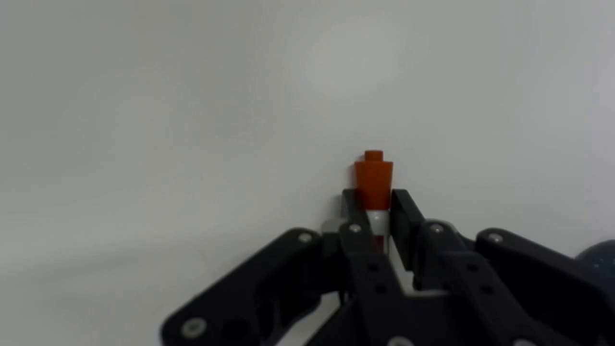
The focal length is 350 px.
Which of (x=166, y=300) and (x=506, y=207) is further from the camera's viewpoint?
(x=506, y=207)

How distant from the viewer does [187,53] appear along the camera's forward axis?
174 millimetres

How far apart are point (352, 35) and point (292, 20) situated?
32 millimetres

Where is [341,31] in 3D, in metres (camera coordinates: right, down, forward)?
(0.016, -0.074, 0.182)

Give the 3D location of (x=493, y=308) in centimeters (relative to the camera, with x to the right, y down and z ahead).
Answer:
(4.3, 3.1, 8.2)

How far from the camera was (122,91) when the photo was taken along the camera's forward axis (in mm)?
171

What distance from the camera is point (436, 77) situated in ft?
0.622

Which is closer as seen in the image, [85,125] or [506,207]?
[85,125]

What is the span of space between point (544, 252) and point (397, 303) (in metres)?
0.063

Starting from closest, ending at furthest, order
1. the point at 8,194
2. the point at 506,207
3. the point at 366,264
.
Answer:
the point at 366,264, the point at 8,194, the point at 506,207

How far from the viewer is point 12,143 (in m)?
0.166

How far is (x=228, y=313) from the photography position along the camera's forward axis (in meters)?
0.086

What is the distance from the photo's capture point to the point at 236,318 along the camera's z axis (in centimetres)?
8.5

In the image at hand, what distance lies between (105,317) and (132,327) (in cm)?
1.4

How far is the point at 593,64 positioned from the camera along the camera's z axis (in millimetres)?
200

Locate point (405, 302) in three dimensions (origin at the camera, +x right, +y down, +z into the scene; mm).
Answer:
(23, 31, 84)

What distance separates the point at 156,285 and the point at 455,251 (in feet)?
0.463

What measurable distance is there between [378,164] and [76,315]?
0.536 feet

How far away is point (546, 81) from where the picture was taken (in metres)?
0.197

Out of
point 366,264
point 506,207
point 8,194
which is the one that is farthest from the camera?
point 506,207

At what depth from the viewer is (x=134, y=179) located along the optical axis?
173 millimetres

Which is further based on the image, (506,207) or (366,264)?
(506,207)

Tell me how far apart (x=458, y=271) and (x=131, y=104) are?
6.29 inches
